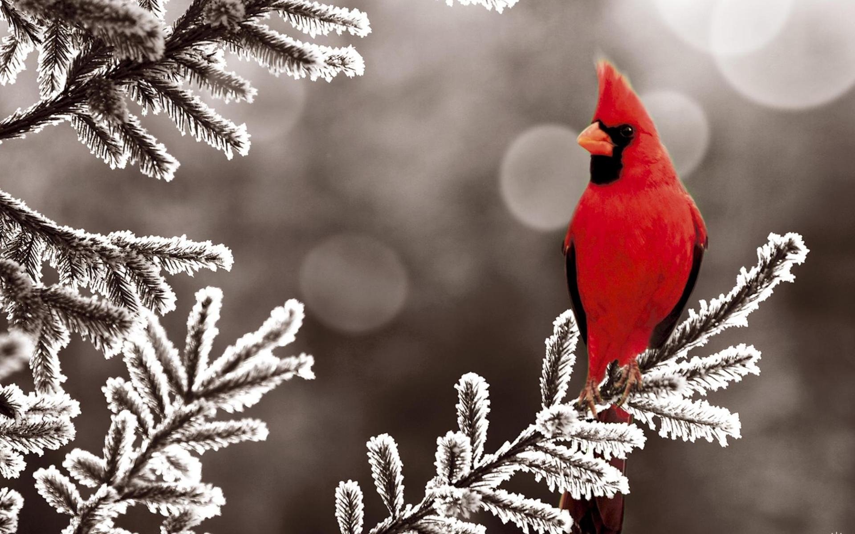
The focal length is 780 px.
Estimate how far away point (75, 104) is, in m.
0.215
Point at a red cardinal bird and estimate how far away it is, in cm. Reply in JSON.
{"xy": [627, 253], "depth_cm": 32.4}
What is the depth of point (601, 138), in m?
0.358
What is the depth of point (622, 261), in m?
0.326
